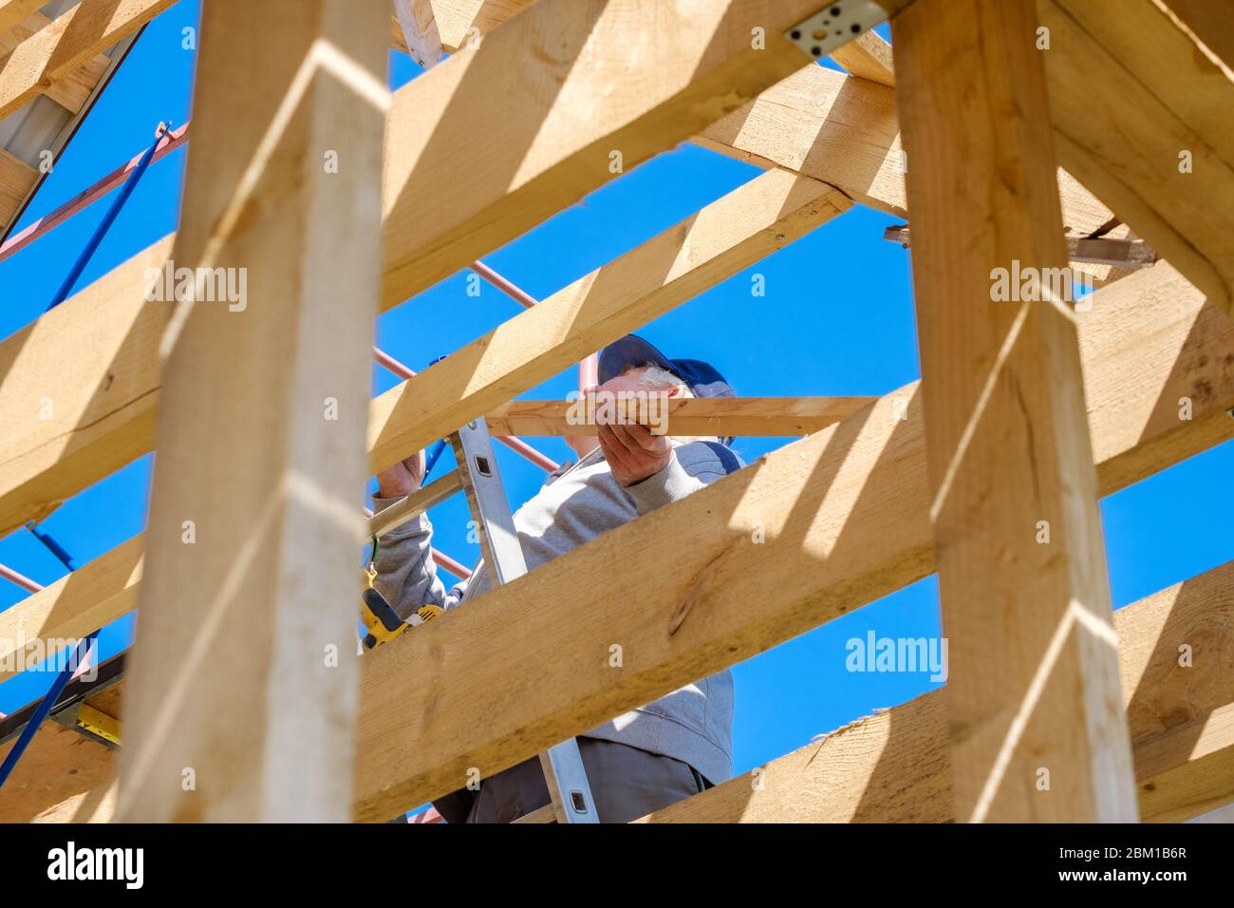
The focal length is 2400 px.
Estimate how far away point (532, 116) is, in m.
2.752
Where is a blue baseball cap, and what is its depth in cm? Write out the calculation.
Position in the image: (678, 367)
Endpoints: (604, 349), (736, 393)
Span in pixels = sqrt((736 - 604)^2 + (393 - 349)^2) = 139 px
Physical span: about 28.4 cm
Distance = focal length * physical span / span in pixels = 2400 * 28.4 / 139 = 490.4 cm
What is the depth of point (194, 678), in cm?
231.4
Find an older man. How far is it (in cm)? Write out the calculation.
Position in the image: (563, 524)
Endpoints: (600, 817), (604, 349)
Span in pixels = sqrt((604 - 600)^2 + (817 - 349)^2) = 468 px
Physical span: about 82.8 cm
Distance = focal length * physical span / span in pixels = 2400 * 82.8 / 468 = 424.6 cm
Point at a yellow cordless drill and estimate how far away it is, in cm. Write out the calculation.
Position in the image: (386, 615)
Endpoints: (361, 609), (443, 614)
Span in pixels = sqrt((443 - 361)^2 + (614 - 609)^2) = 82 px
Physical span: about 15.2 cm
Distance = focal length * physical span / span in pixels = 2400 * 15.2 / 82 = 444.9 cm
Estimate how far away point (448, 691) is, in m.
3.429
